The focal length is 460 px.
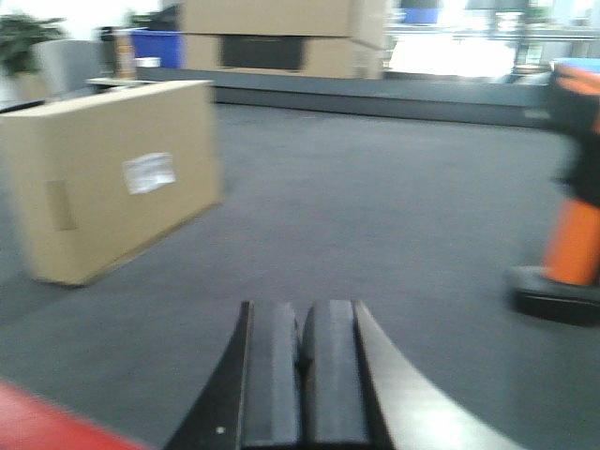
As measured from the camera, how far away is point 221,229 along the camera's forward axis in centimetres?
51.0

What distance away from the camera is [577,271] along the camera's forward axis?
373mm

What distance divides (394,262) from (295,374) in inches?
14.32

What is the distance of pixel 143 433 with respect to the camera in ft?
0.886

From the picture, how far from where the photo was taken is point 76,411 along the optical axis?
0.939ft

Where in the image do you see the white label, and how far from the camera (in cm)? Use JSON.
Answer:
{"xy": [149, 172], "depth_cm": 52.1}

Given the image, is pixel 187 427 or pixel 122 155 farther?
pixel 122 155

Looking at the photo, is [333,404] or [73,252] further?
[73,252]

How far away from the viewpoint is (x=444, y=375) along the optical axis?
12.17 inches

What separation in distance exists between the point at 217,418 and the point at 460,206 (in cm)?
52.7

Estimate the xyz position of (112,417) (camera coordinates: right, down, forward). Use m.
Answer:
(-0.111, 0.124, 0.281)

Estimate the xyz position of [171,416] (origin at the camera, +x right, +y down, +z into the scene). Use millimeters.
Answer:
(-77, 124, 281)

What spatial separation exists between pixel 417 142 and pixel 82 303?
61.6 cm

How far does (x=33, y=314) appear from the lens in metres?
0.377

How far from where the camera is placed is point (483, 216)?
0.533m

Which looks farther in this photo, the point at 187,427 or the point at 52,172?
the point at 52,172

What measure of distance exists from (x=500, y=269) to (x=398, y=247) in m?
0.094

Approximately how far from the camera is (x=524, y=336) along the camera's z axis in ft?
1.126
